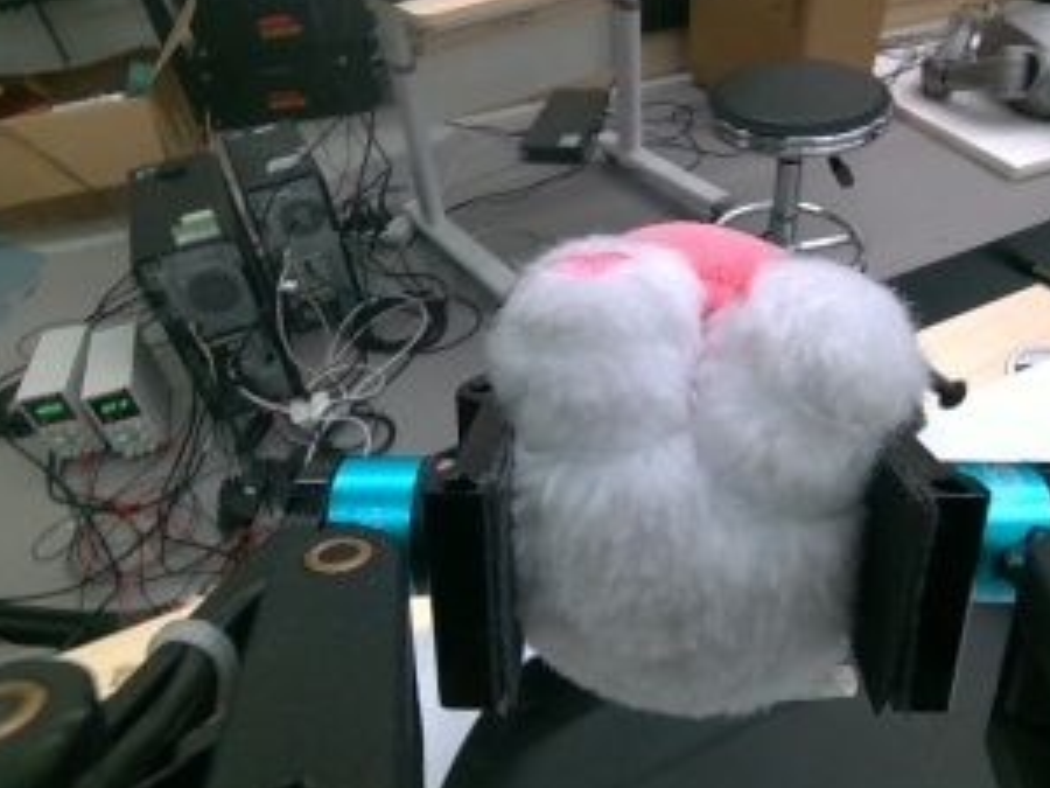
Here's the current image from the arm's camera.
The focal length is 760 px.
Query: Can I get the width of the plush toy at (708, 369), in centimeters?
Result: 4.1 cm or so.
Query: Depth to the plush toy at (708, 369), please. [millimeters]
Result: The depth is 84 mm.
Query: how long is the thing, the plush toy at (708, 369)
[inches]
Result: Estimated 2.4 in.
